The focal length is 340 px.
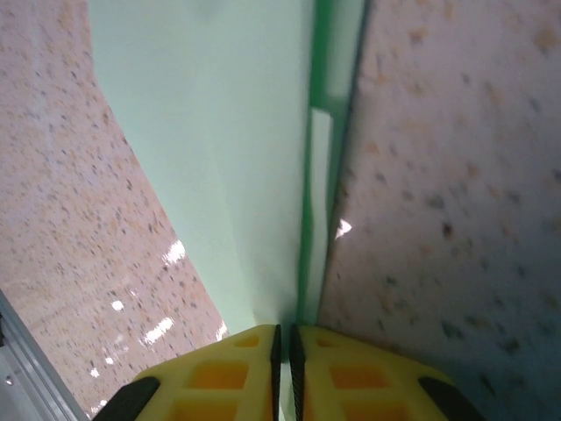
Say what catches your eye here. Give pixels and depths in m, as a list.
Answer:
- paper plane (218,132): 0.091 m

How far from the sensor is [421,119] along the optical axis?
0.062 m

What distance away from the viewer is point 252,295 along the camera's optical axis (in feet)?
0.325

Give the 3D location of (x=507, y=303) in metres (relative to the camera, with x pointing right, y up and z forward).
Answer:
(0.041, -0.016, 0.061)

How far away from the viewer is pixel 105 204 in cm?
13.8

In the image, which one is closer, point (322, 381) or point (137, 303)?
point (322, 381)

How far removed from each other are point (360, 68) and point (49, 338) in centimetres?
26.9

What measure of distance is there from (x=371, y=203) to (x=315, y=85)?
0.088 ft

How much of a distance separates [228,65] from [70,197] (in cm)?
11.5

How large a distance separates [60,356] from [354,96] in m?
0.259

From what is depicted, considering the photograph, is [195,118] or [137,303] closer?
[195,118]

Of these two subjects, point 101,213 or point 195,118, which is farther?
point 101,213

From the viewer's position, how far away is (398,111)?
63 millimetres

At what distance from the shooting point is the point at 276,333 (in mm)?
84

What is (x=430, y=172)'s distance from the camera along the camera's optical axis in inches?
2.48

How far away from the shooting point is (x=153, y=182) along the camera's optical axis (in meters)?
0.115

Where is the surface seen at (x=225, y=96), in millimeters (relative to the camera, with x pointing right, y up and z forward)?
(-14, 29, 85)

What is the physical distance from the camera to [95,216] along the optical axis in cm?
14.6
